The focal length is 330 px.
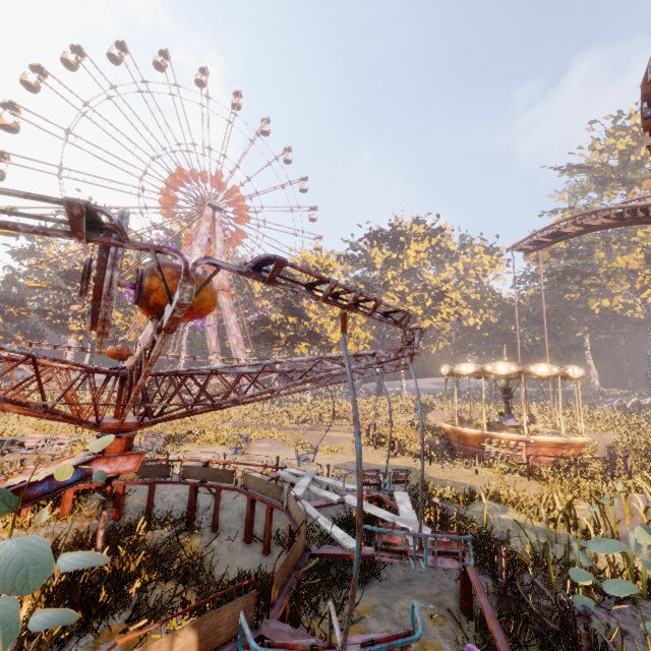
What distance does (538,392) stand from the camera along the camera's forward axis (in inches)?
2771

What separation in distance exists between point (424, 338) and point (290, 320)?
41.7m

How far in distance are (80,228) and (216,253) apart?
4569 centimetres

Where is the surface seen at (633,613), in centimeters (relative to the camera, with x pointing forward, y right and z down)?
(546, 517, 484)

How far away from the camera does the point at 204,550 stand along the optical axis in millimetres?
7516

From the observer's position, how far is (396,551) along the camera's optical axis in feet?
12.2

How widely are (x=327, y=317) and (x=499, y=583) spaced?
29604 mm

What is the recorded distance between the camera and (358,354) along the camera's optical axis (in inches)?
150

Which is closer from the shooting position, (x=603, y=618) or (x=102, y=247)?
(x=102, y=247)

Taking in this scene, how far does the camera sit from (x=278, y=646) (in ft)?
6.90

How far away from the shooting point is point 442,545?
3686mm

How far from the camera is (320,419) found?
35375 millimetres

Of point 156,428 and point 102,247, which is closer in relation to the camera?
point 102,247

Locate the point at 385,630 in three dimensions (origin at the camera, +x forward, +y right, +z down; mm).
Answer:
(4734, 866, 4431)

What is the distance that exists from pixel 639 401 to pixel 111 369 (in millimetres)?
56916

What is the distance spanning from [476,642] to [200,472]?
663 centimetres

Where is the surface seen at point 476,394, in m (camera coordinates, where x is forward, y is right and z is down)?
(74.31, 34.49, 15.68)

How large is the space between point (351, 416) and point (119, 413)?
3429cm

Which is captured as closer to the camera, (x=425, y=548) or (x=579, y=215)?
(x=425, y=548)

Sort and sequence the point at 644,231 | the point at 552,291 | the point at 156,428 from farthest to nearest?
the point at 552,291
the point at 644,231
the point at 156,428

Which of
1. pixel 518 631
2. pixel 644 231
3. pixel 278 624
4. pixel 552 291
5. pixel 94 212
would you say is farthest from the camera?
pixel 552 291

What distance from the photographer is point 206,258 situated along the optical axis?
174 cm

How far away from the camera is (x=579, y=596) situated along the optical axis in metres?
4.54
